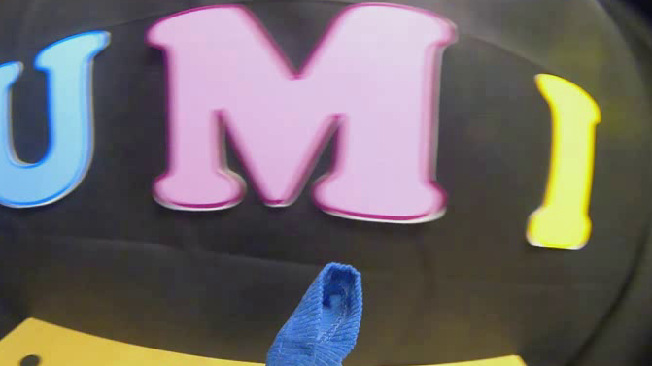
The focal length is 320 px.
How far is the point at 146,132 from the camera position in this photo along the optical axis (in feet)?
1.120

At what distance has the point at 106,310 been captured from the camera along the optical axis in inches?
15.84

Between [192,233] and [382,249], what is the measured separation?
251 mm

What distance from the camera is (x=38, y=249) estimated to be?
1.161ft

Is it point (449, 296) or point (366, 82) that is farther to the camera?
point (449, 296)

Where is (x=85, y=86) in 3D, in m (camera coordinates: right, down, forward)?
(-0.304, -0.173, 0.312)

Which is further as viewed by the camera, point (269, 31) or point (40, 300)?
point (40, 300)

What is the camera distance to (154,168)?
1.155 ft

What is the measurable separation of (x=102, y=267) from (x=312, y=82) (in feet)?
1.416

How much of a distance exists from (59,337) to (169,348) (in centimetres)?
27.1

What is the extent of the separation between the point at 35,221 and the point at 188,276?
297mm

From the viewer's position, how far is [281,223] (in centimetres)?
37.8

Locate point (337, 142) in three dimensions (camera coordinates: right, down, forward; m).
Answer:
(0.014, -0.054, 0.356)

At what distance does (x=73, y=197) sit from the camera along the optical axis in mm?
345

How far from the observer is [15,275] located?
36.2 cm

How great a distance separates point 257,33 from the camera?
325mm

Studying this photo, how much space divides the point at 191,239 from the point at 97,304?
0.265 m

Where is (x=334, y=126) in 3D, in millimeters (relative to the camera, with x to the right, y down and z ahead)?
(12, -74, 353)

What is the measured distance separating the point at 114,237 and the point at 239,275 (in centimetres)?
19.9

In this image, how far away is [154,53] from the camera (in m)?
0.320

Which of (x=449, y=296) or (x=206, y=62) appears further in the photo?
(x=449, y=296)
